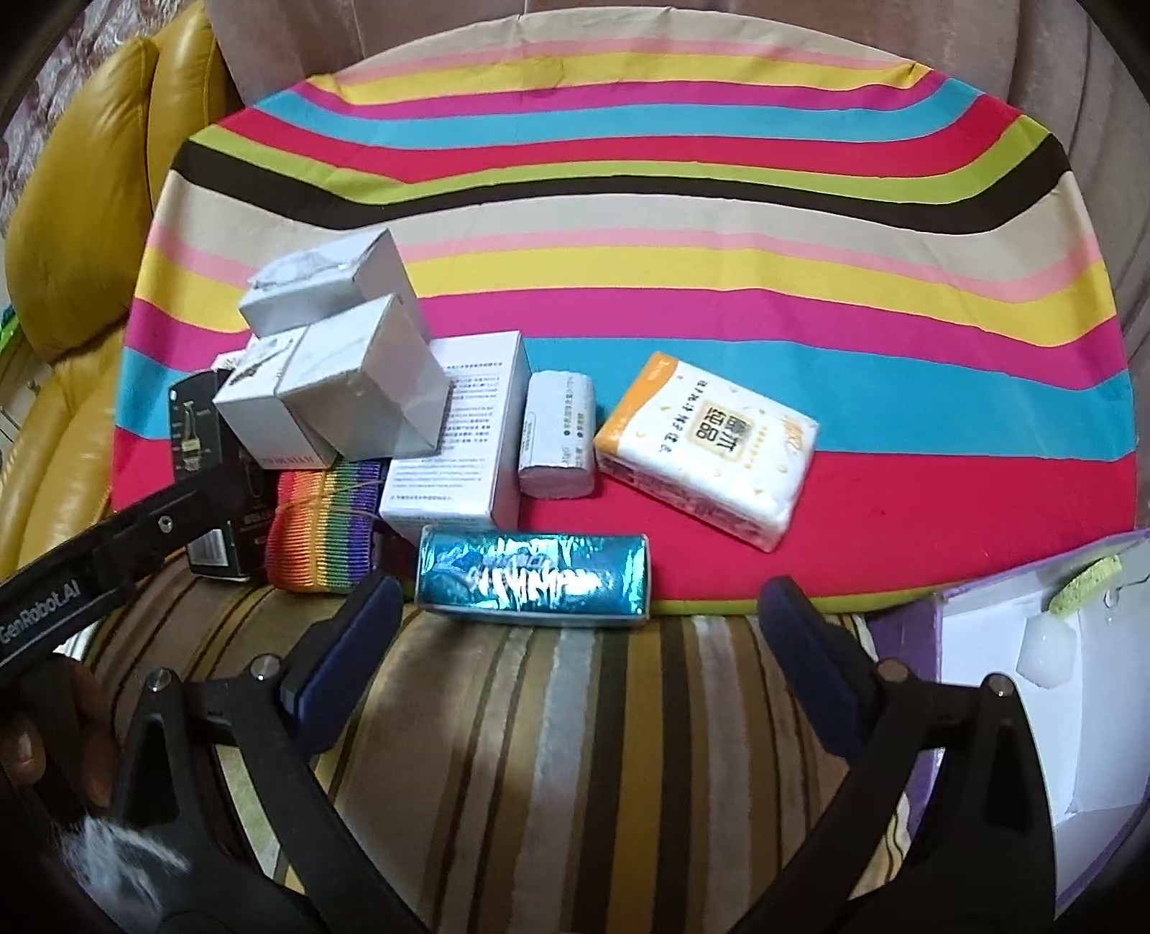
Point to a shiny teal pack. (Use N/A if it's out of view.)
(x=535, y=570)
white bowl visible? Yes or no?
No.
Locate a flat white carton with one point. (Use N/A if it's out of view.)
(x=460, y=430)
